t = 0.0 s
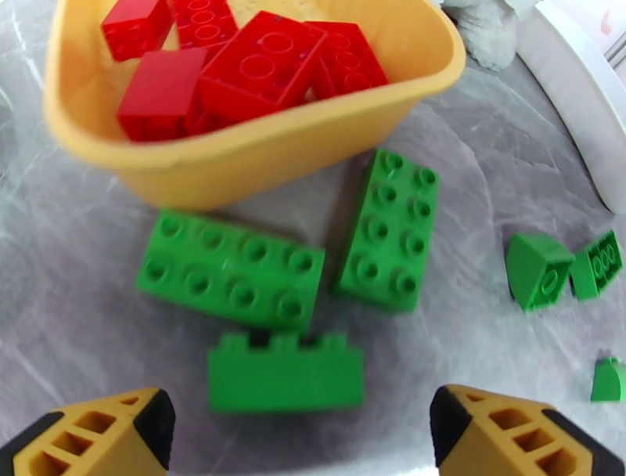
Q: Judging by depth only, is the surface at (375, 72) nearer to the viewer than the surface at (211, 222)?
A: nope
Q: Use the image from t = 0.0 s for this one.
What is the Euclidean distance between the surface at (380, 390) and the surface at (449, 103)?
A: About 17.0 cm.
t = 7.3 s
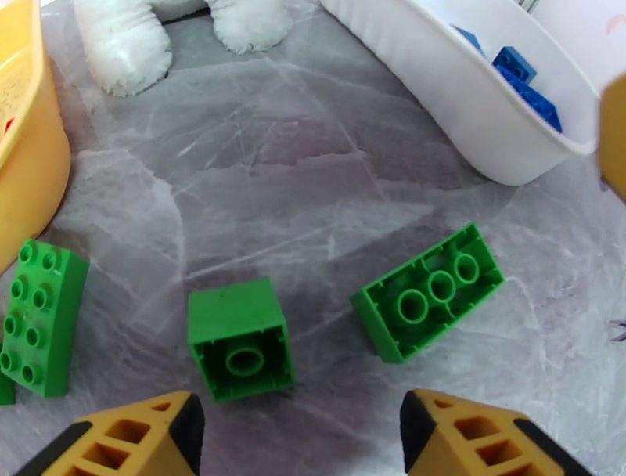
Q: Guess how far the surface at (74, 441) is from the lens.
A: 5.0 cm from the camera.
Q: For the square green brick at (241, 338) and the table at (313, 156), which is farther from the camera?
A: Farther: the table
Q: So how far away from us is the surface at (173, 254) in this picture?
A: Maybe 13.3 cm.
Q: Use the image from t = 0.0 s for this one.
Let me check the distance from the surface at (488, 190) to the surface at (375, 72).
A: Somewhere around 9.1 cm.
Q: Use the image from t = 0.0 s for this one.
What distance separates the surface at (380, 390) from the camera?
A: 12.5 cm from the camera.
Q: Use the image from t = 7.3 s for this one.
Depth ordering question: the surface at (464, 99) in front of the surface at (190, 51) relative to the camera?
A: yep
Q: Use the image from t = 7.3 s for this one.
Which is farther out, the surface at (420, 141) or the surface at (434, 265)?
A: The surface at (420, 141) sits farther back.
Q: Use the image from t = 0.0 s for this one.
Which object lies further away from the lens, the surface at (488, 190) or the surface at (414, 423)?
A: That's the surface at (488, 190).
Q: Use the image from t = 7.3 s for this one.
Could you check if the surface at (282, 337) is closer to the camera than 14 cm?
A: yep
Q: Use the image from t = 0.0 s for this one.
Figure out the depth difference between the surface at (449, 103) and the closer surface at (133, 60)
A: The surface at (449, 103) is farther by 3.1 cm.
